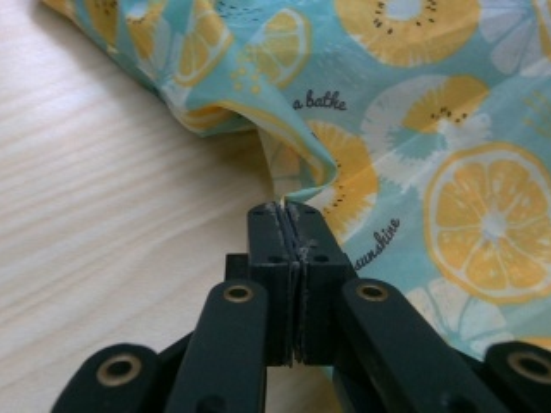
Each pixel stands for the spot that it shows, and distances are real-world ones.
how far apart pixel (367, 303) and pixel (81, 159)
~0.127 metres
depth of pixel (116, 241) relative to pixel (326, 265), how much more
~0.051 metres
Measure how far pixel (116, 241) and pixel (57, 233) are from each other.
~0.021 metres
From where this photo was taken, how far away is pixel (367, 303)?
~0.067 metres
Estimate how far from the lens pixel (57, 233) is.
~0.127 metres
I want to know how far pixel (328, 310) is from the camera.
~0.078 metres
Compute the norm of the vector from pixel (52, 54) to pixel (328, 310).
~0.184 metres
